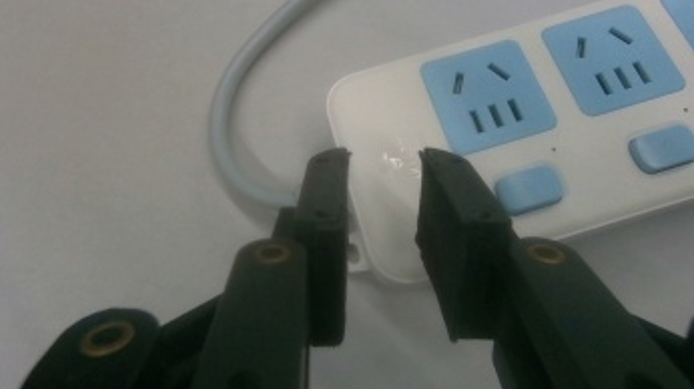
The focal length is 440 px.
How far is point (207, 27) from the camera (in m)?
0.20
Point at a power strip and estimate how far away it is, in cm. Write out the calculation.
Pixel: (598, 105)
Edges: (539, 21), (599, 227)
Size in pixels = sqrt((599 - 539)^2 + (227 - 21)^2) = 215 px
Physical size: about 7.0 cm
Depth = focal length * physical size / size in pixels = 440 * 7.0 / 215 = 14.3 cm
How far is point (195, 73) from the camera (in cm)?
18.7
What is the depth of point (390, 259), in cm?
12.4
